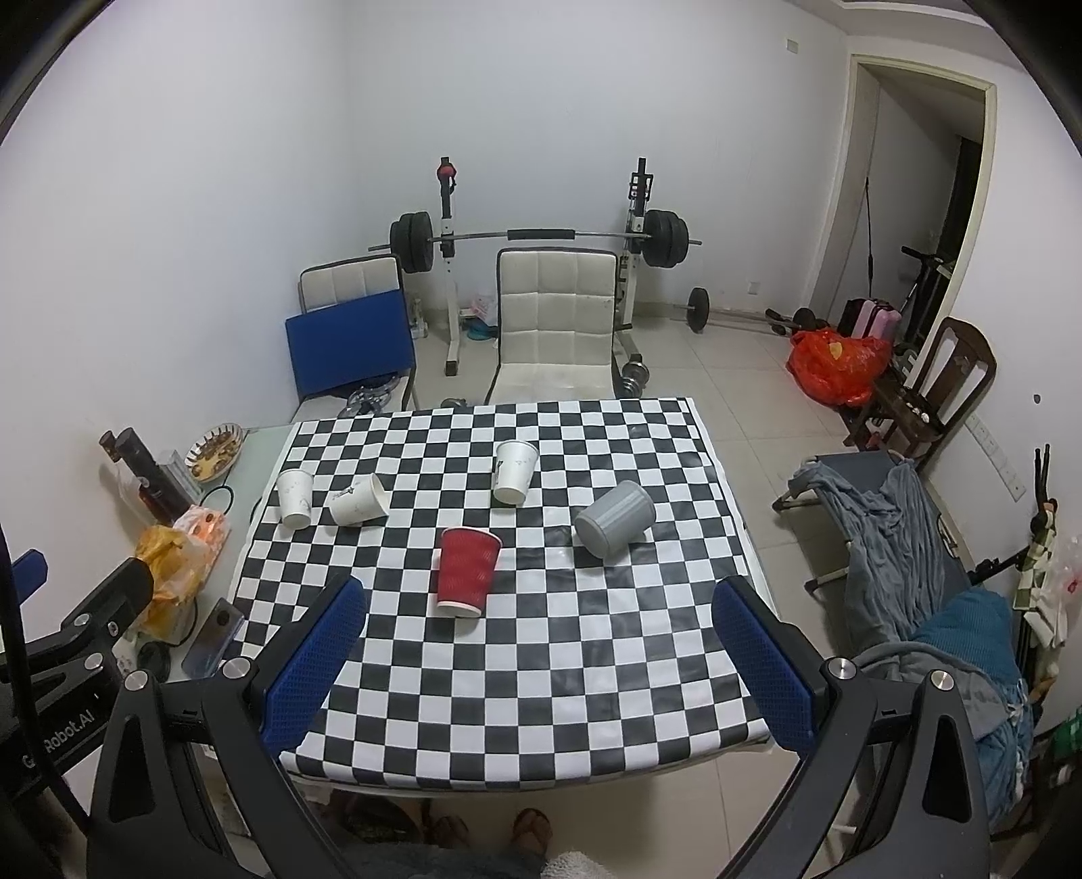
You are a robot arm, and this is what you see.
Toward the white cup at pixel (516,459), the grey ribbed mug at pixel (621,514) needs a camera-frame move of 16cm left, 8cm up and 9cm forward.
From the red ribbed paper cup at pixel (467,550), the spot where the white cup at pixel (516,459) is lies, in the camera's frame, 6cm right, 13cm up and 14cm forward.
